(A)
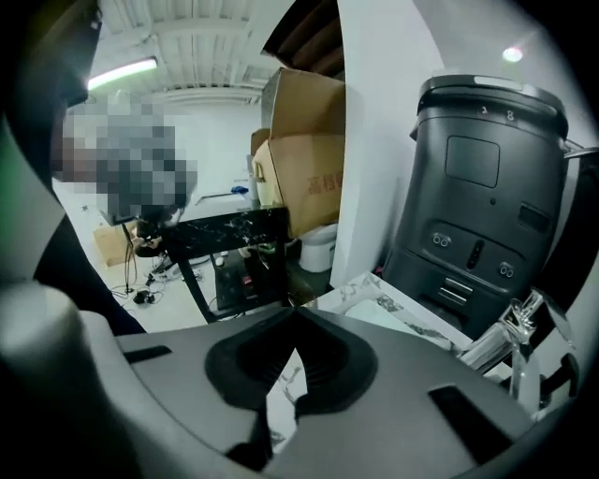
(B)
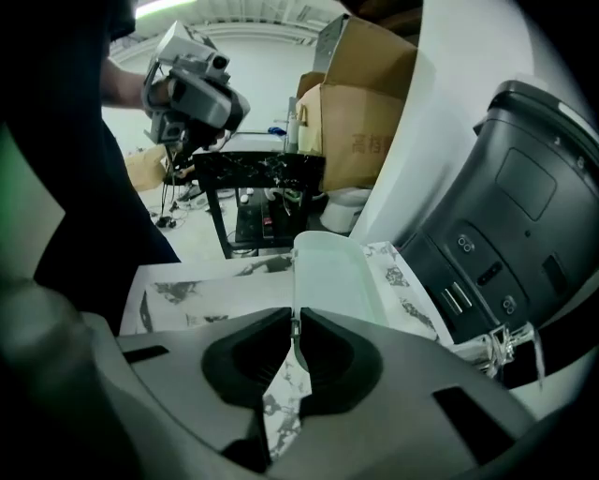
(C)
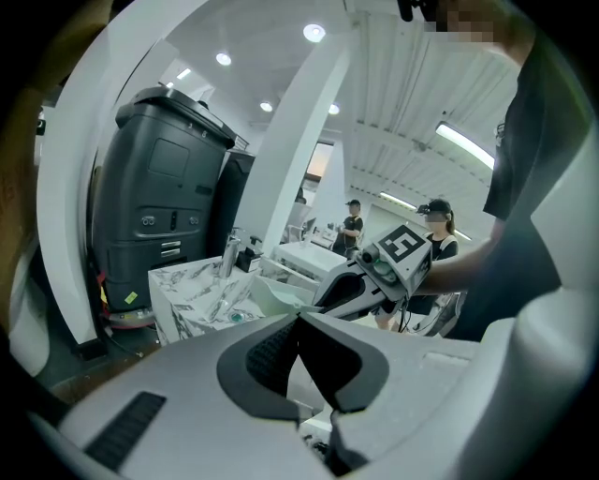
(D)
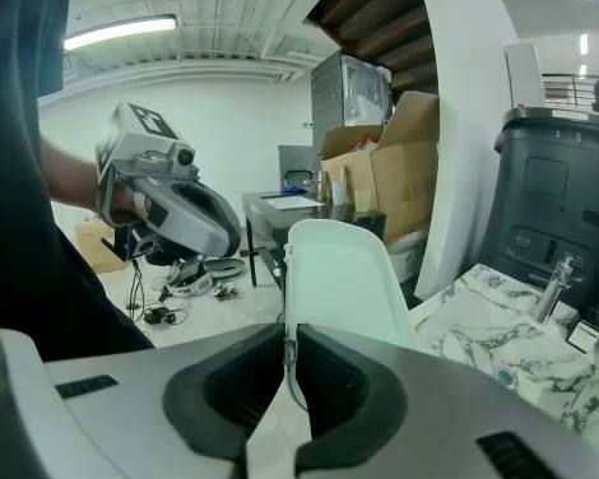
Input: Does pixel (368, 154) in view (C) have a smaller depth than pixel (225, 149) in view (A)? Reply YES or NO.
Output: NO
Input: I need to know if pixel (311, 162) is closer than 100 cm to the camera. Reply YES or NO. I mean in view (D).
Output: NO
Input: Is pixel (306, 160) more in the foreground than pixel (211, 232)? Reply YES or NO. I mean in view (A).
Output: NO
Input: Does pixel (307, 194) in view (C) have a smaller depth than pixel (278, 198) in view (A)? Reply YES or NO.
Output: NO
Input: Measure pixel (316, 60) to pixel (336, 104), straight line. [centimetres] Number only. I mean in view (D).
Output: 171.9
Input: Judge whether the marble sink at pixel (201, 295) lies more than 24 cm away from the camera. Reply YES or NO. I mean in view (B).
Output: NO
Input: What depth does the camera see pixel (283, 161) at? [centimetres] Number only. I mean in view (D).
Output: 289.6
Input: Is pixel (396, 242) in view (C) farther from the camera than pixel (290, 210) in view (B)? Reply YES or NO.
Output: NO
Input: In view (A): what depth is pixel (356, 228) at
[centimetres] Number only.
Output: 58.0
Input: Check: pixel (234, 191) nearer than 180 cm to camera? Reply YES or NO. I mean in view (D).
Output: NO
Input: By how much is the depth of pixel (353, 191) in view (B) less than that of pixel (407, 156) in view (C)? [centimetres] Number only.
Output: 139.4
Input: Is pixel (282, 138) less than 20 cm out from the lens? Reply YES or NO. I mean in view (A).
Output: NO
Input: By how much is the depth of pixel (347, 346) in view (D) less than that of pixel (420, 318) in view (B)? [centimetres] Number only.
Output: 8.9
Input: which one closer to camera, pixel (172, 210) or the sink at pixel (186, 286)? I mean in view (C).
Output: sink at pixel (186, 286)
